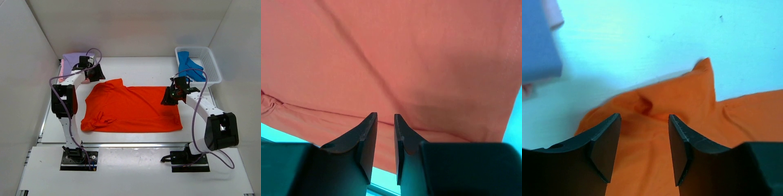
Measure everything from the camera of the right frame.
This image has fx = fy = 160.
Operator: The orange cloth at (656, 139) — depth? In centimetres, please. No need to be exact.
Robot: About 24 centimetres from the camera.
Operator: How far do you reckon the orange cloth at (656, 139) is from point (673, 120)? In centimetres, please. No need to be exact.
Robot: About 12 centimetres, straight-line.
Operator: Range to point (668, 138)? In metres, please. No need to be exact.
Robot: Somewhere near 0.25 metres.
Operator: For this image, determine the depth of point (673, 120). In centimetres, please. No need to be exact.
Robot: Estimated at 12 centimetres.
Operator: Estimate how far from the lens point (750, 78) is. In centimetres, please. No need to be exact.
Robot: Depth: 30 centimetres.
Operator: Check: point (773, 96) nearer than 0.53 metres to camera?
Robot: Yes
